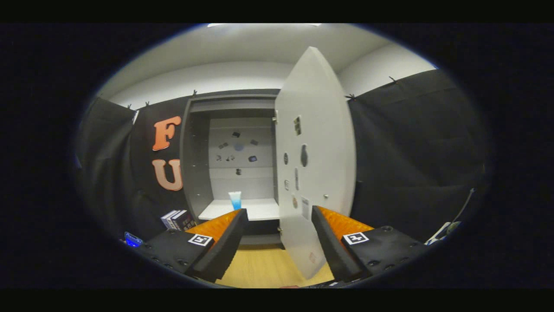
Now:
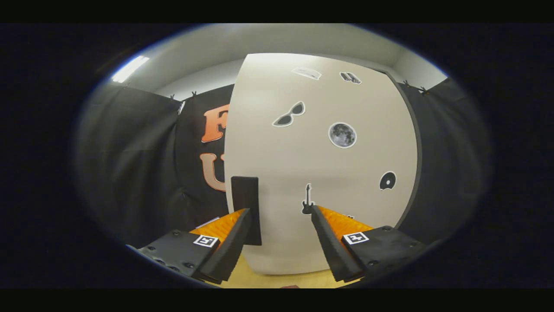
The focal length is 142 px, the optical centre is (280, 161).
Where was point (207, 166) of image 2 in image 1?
[158, 170]
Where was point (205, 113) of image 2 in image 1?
[155, 124]
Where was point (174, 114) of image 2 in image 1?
[129, 123]
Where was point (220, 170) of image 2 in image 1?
[170, 173]
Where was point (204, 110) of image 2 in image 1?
[155, 121]
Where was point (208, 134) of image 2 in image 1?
[158, 143]
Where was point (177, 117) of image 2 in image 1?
[132, 127]
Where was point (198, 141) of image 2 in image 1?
[150, 150]
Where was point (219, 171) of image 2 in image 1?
[169, 174]
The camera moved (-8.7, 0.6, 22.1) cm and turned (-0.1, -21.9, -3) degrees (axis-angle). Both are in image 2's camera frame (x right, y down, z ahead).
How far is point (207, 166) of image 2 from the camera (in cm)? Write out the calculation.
Match in image 1: (158, 170)
Lens distortion: too large to triangulate
Depth by eye ~ 94.3 cm
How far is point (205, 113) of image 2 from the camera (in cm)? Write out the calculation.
Match in image 1: (155, 124)
Lens distortion: too large to triangulate
Depth by eye ~ 97.6 cm
